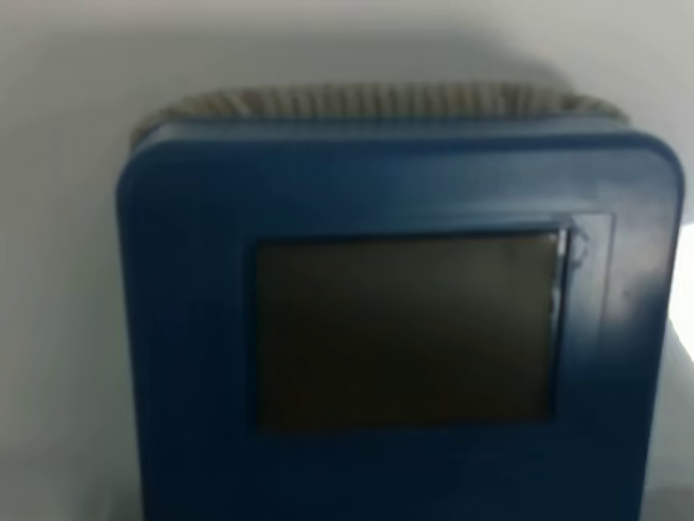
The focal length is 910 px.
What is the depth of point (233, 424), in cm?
9.5
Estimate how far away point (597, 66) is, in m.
0.100
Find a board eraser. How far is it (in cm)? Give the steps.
Pixel: (400, 441)
Edge pixels: (135, 405), (653, 405)
Size in the image = 653 − 135 = 518 px
Physical size ≈ 5.4 cm
Distance = focal length × physical size ÷ size in the image = 910 × 5.4 ÷ 518 = 9.5 cm
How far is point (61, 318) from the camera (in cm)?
10.8
